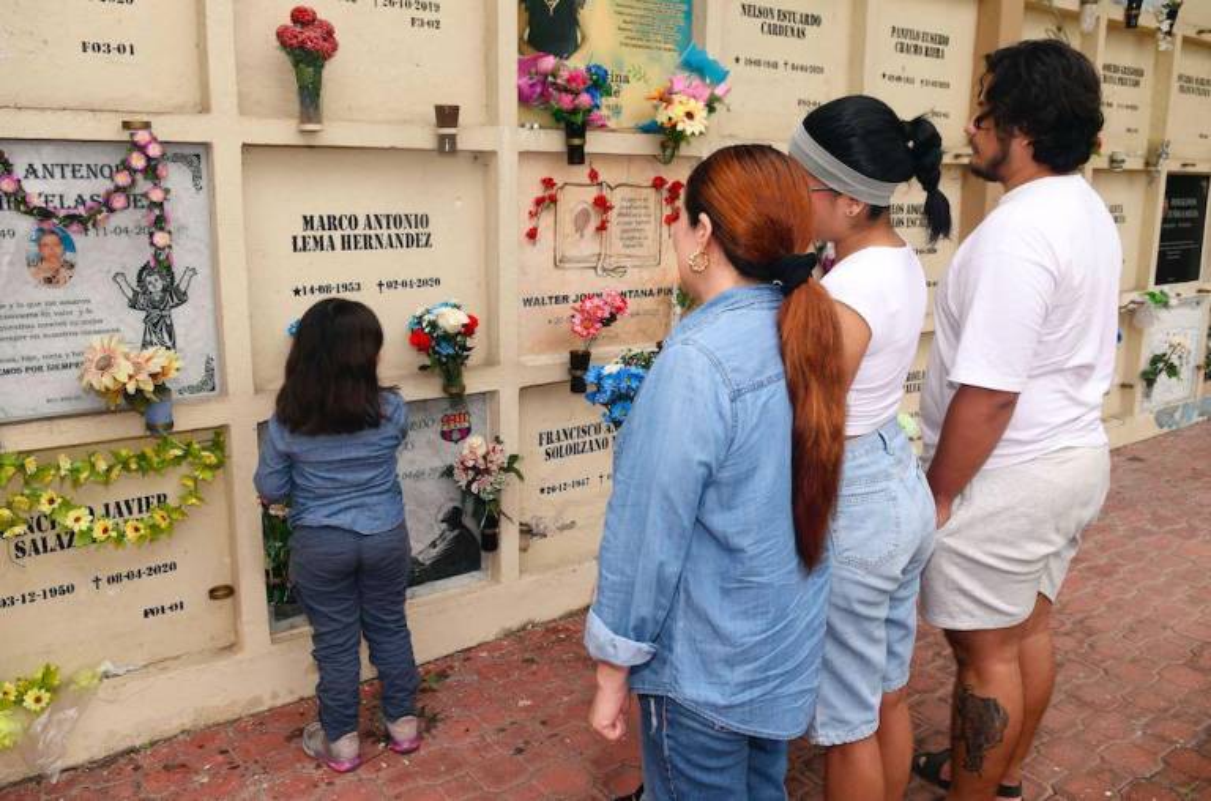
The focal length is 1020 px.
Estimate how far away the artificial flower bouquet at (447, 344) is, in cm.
349.6
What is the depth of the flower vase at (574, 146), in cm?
378.7
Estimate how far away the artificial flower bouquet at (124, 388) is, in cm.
289.6
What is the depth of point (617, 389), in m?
3.023
